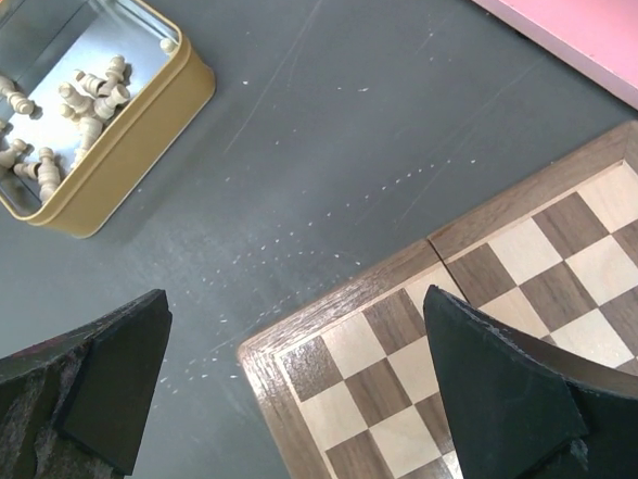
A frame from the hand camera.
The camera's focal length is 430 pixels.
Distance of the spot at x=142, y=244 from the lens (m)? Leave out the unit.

0.336

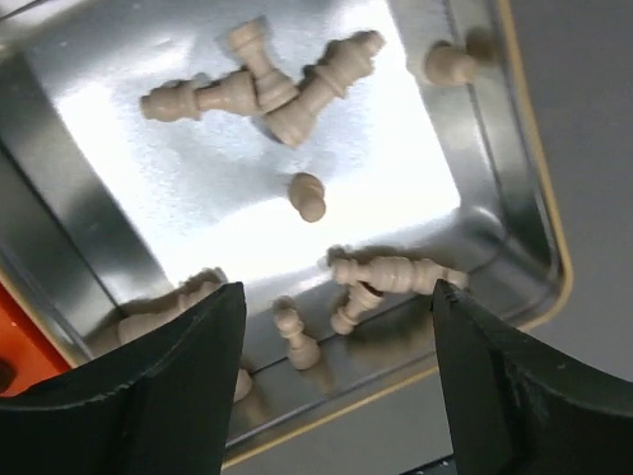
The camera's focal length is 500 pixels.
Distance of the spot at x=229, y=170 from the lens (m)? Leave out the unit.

0.210

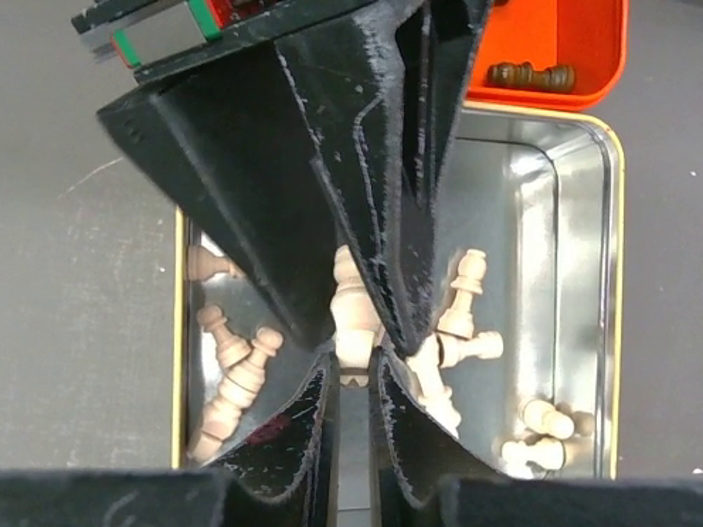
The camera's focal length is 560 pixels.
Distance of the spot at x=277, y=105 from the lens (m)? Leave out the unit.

0.150

